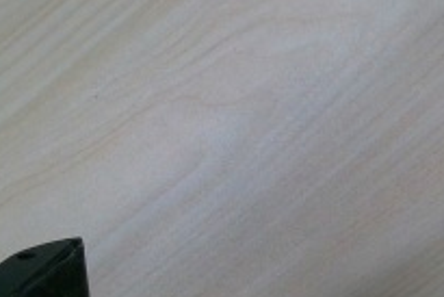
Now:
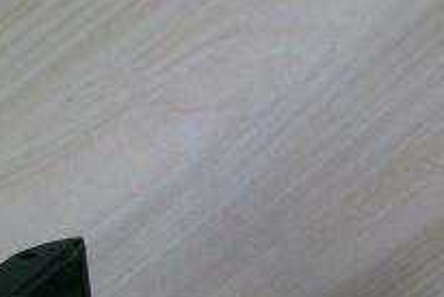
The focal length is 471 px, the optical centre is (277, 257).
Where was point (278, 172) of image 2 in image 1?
[306, 166]
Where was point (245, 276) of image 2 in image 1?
[274, 273]
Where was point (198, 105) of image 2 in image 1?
[224, 99]
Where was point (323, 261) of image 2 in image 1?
[354, 257]
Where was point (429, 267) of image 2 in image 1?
out of view
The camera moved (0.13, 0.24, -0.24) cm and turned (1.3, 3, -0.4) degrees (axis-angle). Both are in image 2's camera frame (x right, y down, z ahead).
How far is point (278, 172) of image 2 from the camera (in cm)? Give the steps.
In image 1: (306, 166)
Lens distortion: small
With the camera's turn undone = (306, 166) rotated by (-1.3, -3, 0.4) degrees = (282, 177)
Parallax in y = 177 - 172 = 5 px, too small to triangulate
Estimated depth ~ 15.3 cm
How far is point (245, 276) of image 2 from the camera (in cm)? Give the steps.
In image 1: (274, 273)
Lens distortion: small
With the camera's turn undone = (274, 273) rotated by (-1.3, -3, 0.4) degrees = (249, 284)
Parallax in y = 284 - 276 = 8 px, too small to triangulate
Estimated depth ~ 15.1 cm
